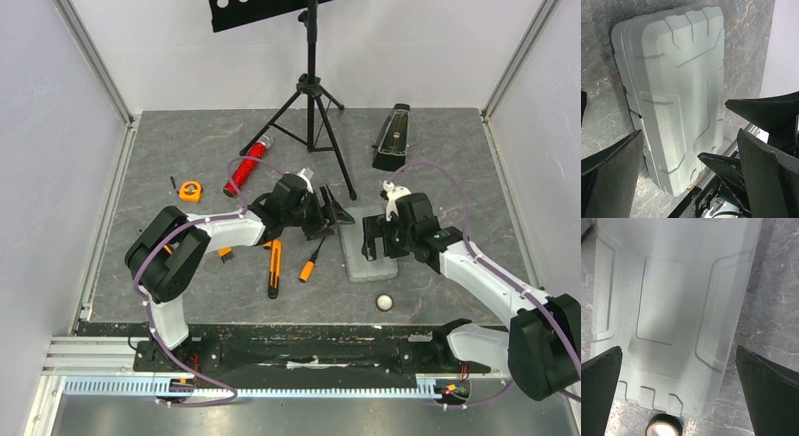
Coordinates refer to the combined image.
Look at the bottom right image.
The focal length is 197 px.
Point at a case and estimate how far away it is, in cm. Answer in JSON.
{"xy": [677, 354], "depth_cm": 15.6}
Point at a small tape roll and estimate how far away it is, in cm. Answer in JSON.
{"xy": [664, 428], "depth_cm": 22.0}
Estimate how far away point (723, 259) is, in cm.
13.4
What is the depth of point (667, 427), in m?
0.219
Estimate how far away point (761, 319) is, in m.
0.186
